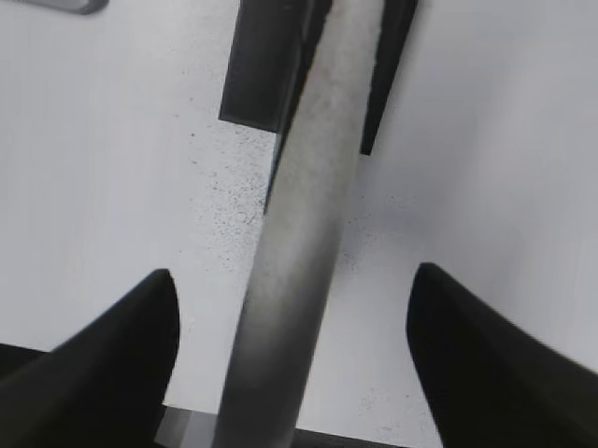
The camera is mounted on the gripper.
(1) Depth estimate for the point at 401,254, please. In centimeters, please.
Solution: 25.3
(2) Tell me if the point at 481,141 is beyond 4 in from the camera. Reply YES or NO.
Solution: YES
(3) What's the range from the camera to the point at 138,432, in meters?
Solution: 0.092
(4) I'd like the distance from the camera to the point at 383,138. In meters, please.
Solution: 0.231
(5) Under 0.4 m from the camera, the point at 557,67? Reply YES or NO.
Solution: YES
